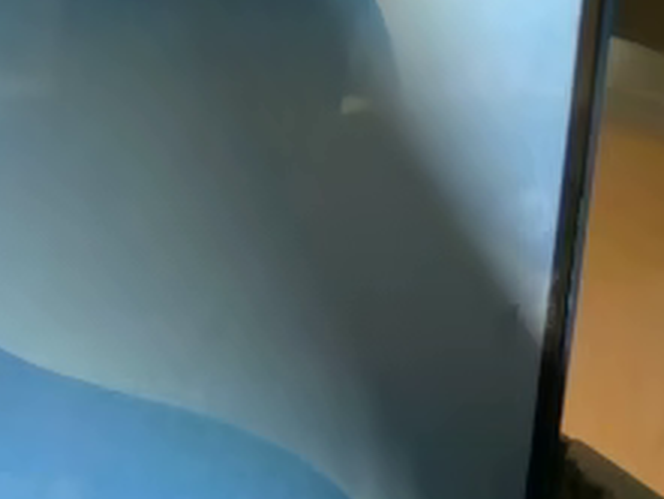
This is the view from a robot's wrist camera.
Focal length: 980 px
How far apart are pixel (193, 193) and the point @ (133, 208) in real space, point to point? 0.2in
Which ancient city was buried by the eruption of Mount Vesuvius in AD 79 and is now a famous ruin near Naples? The city was Pompeii.
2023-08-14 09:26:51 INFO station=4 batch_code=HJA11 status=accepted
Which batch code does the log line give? HJA11
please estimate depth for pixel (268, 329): 3.4in
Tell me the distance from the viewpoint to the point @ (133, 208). 3.2in
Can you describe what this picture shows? It is a blurry close-up of a smooth blue and grey surface with curved shapes and a thin dark edge, next to an orange-brown area on the right.
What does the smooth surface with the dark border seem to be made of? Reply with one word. Glass
